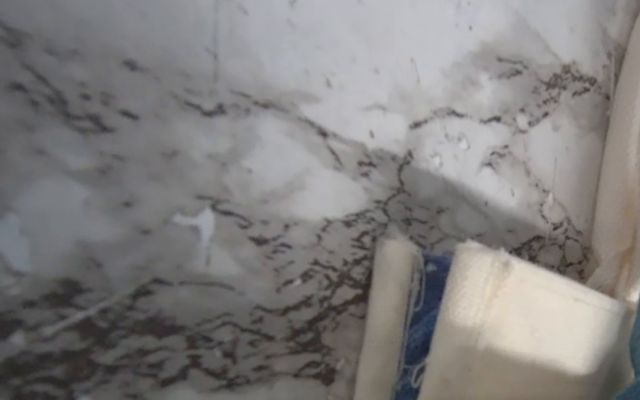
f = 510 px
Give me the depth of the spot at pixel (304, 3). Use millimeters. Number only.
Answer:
113
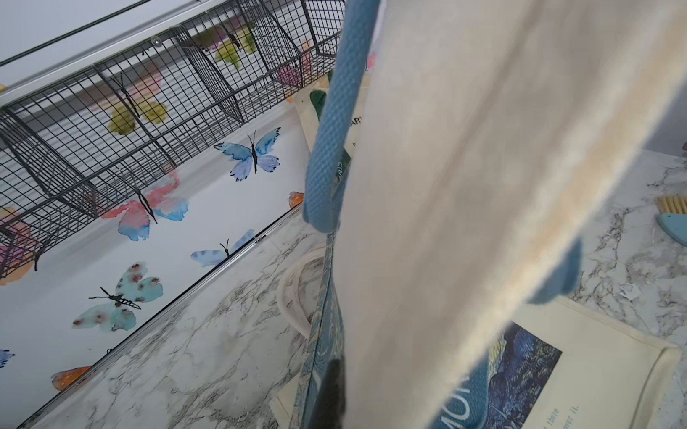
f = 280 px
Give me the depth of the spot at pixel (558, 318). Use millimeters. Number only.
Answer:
369
